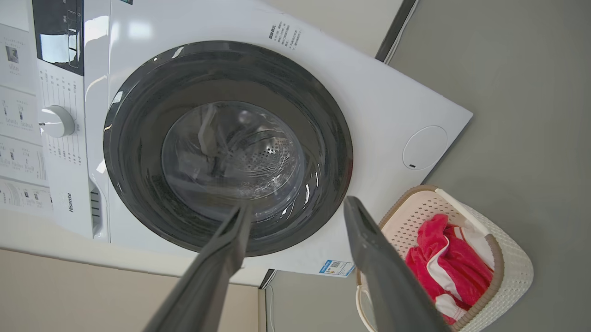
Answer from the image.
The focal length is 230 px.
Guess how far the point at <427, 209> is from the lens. Its depth is about 48.2cm.
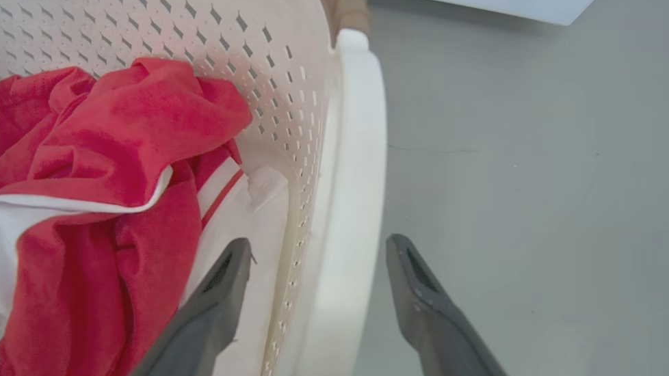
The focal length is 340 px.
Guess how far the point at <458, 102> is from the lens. Its depth is about 25.3cm.
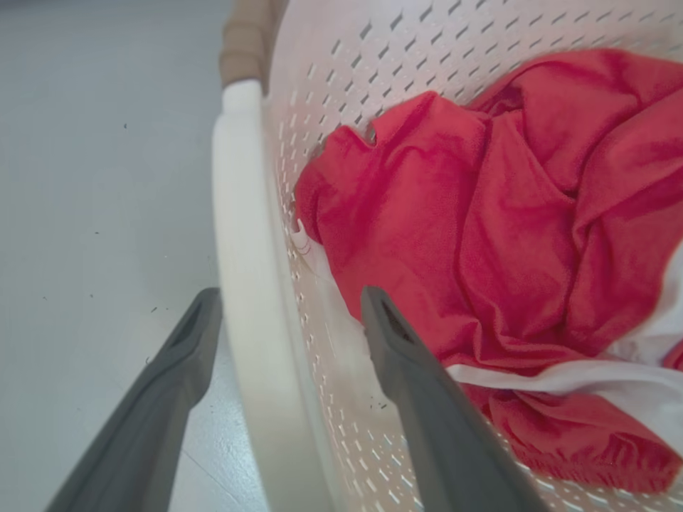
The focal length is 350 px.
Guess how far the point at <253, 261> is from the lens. Its depth is about 6.5cm.
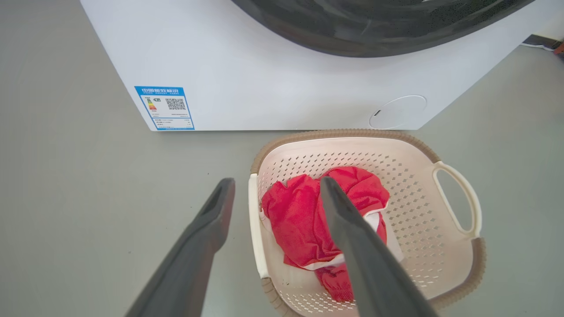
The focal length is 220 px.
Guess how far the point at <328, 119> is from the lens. Its depth is about 45.3cm.
